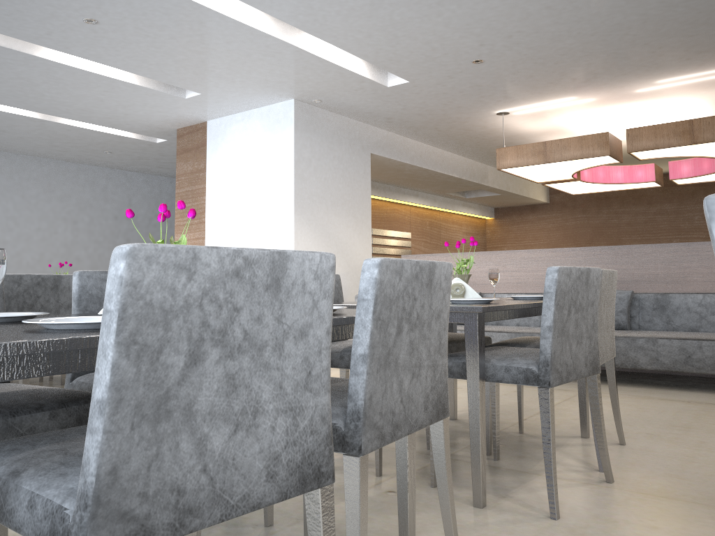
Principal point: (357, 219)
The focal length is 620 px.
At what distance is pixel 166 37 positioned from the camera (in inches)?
175

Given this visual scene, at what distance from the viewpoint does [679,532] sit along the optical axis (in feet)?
5.72

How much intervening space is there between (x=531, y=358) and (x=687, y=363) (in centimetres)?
248

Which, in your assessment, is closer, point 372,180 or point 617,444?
point 617,444

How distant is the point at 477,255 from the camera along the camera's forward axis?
578 cm

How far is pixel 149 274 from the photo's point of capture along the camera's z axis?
77 centimetres

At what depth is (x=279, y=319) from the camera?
93 centimetres

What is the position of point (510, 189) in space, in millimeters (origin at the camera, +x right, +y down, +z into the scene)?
(2484, -486, 10005)

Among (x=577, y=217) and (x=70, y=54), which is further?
(x=577, y=217)

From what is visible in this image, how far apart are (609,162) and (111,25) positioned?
186 inches

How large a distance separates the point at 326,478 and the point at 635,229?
10603 millimetres

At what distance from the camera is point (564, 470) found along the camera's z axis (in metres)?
2.34

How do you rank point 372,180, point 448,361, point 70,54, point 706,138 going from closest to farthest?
point 448,361, point 70,54, point 706,138, point 372,180

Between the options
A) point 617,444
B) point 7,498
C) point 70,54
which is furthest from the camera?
point 70,54

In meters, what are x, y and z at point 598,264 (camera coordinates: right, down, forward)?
(2.00, 0.38, 5.12)

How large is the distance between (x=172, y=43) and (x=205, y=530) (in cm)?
367

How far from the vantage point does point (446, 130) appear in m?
7.25

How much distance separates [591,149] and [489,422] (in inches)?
159

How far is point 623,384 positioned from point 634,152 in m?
2.40

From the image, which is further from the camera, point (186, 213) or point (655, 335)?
point (186, 213)

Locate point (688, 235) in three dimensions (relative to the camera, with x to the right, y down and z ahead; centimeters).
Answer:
(535, 26, 997)

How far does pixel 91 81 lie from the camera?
539 centimetres

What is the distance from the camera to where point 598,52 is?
191 inches
